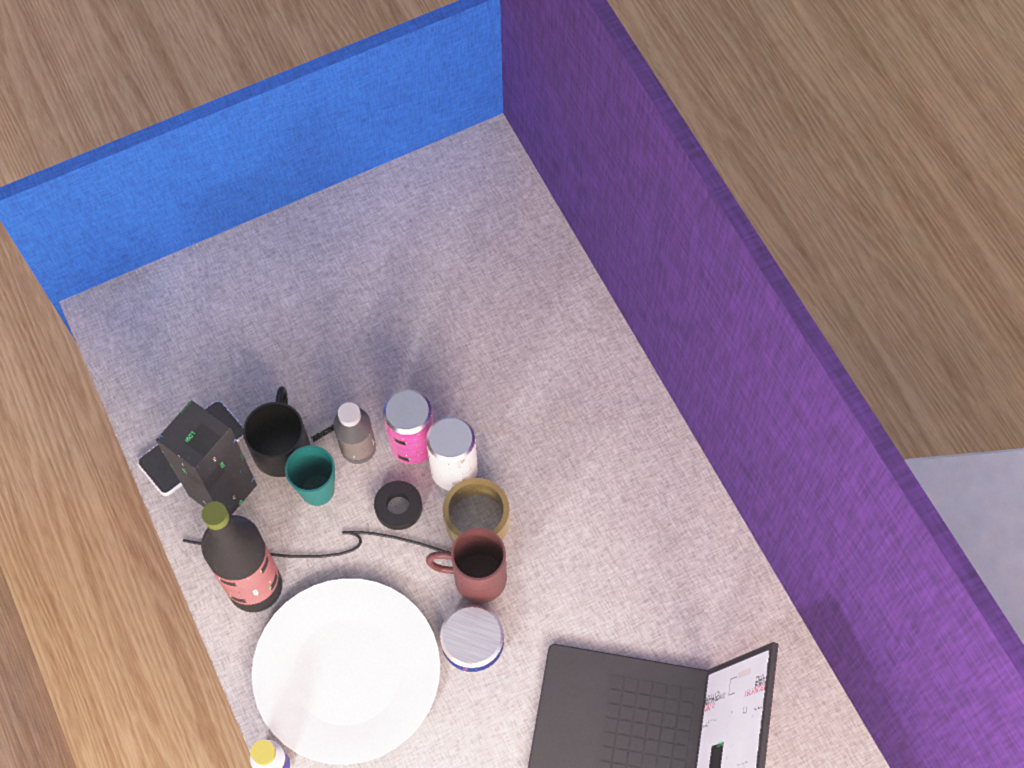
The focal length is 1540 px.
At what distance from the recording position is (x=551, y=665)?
205.4cm

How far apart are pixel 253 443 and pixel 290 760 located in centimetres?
45.1

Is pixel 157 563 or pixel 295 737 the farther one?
pixel 157 563

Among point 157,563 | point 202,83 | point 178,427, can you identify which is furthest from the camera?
point 202,83

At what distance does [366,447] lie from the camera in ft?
7.041

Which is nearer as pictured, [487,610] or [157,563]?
[487,610]

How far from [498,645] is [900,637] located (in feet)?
1.788

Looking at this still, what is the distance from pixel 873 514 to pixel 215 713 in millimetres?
1576

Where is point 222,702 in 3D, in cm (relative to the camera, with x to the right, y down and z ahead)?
(-53.7, 59.1, 285.5)

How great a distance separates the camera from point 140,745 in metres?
2.824

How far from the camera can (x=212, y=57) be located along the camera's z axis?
3.445m

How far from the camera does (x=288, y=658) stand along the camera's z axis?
2067 millimetres

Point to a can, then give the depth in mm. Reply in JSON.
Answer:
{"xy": [408, 425], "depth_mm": 2078}

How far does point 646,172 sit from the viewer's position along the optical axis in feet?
6.213

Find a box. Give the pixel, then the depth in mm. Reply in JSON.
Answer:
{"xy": [207, 458], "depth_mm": 1973}

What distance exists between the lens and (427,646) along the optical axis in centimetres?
206.4

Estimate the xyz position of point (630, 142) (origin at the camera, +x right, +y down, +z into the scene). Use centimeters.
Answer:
(14.6, -29.8, 190.2)

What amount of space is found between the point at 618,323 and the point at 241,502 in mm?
605

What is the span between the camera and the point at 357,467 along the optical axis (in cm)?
218.5
